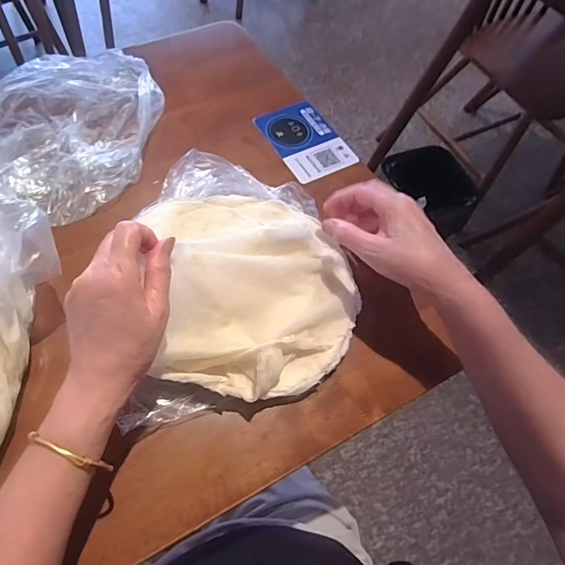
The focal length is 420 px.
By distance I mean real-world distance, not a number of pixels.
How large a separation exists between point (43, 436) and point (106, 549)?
0.117 meters

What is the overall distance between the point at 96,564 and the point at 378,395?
0.277 meters

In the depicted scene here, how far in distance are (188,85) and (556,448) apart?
0.571 meters

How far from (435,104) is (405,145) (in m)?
0.307

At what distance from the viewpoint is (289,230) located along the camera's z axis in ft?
1.391

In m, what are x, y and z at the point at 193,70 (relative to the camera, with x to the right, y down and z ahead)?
(-0.134, -0.310, 0.591)

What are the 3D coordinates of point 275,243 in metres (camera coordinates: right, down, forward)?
(-0.011, -0.040, 0.424)

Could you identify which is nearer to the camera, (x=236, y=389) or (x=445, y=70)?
(x=236, y=389)

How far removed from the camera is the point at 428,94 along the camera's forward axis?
134.2cm

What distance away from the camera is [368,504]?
41.59 inches

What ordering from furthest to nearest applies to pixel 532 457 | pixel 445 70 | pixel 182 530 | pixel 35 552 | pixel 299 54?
pixel 299 54 → pixel 445 70 → pixel 532 457 → pixel 182 530 → pixel 35 552

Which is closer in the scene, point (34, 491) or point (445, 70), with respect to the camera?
point (34, 491)

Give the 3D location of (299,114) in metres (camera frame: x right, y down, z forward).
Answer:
(0.016, -0.228, 0.573)

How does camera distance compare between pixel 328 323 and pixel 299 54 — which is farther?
pixel 299 54

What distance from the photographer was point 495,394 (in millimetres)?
381

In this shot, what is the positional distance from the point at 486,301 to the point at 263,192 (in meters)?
0.242

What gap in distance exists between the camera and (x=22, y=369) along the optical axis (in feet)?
1.089

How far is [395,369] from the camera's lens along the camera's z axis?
42.2 cm

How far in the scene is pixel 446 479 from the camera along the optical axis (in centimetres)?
111.4

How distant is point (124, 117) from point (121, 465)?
412mm

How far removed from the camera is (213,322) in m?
0.362

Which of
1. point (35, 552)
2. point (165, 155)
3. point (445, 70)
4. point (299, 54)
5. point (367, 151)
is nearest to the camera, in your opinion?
point (35, 552)

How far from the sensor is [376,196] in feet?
1.296
